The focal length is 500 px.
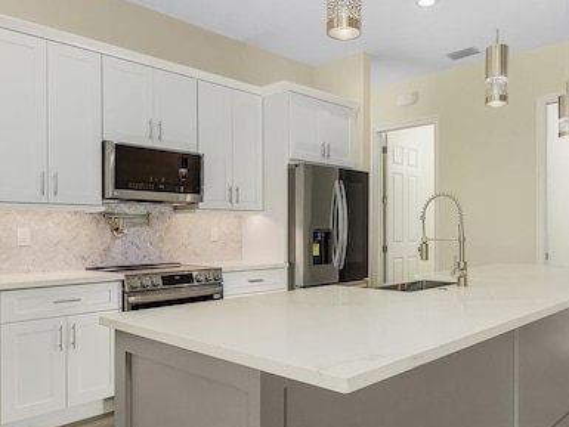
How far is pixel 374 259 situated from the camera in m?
5.78

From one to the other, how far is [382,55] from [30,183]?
3360 mm

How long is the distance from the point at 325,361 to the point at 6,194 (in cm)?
270

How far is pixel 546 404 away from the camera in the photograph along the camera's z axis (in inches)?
94.7

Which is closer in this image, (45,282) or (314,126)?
(45,282)

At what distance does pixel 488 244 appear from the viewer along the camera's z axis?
16.1 feet

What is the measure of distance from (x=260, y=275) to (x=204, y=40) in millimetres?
2155

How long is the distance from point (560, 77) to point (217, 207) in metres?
3.36

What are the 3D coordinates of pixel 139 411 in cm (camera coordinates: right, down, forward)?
(-47, 65, 167)

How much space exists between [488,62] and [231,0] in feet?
7.40

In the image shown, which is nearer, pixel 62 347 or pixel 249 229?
pixel 62 347

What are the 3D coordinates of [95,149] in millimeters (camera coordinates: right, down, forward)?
(-1247, -420, 3518)

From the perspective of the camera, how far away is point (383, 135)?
6077mm

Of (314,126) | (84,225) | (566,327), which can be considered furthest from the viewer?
(314,126)

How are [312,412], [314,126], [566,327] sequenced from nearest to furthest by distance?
1. [312,412]
2. [566,327]
3. [314,126]

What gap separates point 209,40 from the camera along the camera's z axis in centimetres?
461

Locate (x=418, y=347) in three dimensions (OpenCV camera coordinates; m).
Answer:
(0.34, 0.34, 1.20)

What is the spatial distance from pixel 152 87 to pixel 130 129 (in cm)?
36

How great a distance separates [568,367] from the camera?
8.78 feet

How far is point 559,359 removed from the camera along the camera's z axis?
8.41ft

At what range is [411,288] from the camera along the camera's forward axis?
8.28 ft

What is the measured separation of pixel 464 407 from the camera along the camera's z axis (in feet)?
6.00
